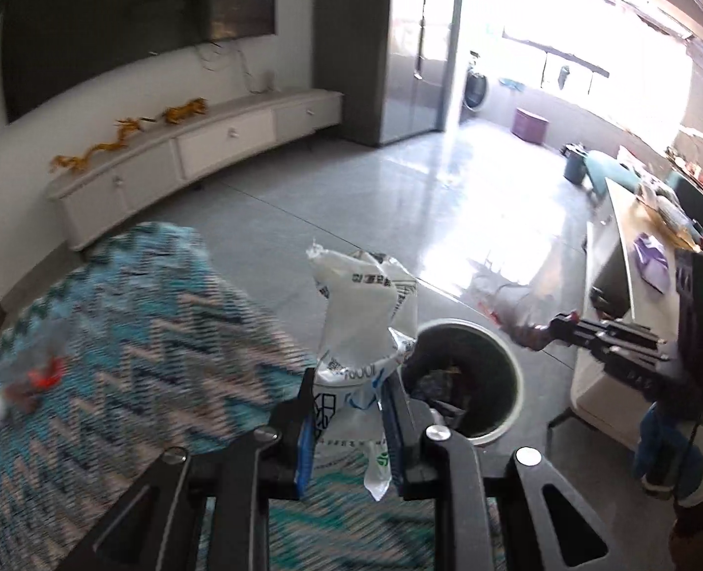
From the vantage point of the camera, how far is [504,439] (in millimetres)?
621

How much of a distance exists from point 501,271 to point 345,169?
1.041m

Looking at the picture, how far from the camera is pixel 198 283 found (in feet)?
1.027

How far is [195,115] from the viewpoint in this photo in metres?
1.240

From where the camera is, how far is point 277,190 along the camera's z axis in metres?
1.447

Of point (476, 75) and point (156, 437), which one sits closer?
point (156, 437)

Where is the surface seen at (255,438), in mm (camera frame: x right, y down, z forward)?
(-27, 42, 74)

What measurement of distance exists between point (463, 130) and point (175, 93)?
2.577 metres

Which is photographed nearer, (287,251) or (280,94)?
(287,251)

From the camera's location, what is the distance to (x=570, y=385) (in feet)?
2.361

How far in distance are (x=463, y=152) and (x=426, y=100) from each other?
0.528m

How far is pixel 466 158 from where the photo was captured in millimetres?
1980

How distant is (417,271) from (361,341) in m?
0.981

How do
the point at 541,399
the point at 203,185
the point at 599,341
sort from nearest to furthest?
1. the point at 599,341
2. the point at 541,399
3. the point at 203,185

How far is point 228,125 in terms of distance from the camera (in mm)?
1294

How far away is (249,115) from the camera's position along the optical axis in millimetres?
1357

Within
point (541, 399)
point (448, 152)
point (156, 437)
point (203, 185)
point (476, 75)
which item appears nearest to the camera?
point (156, 437)

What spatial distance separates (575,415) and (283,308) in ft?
2.928

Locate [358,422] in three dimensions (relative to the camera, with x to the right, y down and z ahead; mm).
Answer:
(2, 50, 102)

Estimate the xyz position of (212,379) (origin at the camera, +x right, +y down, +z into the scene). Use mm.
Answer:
(-121, 81, 234)

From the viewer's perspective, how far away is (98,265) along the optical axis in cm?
32.7

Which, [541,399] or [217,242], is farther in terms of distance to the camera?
[217,242]

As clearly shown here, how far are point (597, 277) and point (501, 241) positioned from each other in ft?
1.645
